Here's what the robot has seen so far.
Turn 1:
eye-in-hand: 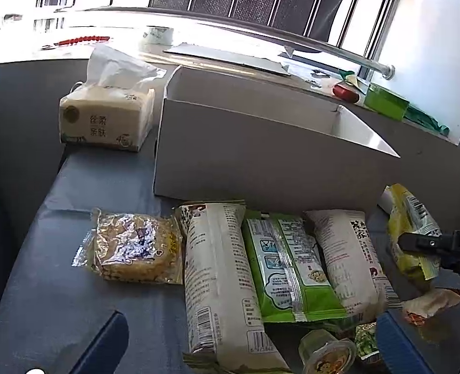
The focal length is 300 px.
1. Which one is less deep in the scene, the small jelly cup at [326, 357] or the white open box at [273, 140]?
The small jelly cup.
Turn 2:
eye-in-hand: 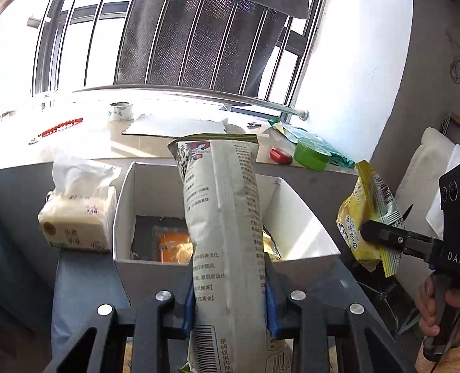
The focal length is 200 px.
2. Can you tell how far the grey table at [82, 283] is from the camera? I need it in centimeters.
Approximately 21.5 cm.
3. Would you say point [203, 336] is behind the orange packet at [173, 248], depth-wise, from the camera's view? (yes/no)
No.
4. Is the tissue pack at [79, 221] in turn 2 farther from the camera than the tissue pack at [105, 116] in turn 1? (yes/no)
No.
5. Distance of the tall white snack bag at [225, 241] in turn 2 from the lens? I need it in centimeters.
Approximately 8.8 cm.
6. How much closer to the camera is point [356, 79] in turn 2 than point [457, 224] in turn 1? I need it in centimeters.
19.9 cm.
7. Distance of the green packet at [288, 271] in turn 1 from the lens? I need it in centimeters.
Approximately 24.7 cm.
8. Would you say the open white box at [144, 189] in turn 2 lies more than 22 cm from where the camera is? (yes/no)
Yes.
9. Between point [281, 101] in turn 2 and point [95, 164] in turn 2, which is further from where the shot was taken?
Point [281, 101] in turn 2.
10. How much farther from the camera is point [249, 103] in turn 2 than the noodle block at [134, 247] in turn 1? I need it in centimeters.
55.7 cm.
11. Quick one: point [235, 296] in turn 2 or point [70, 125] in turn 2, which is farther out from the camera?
Point [70, 125] in turn 2.
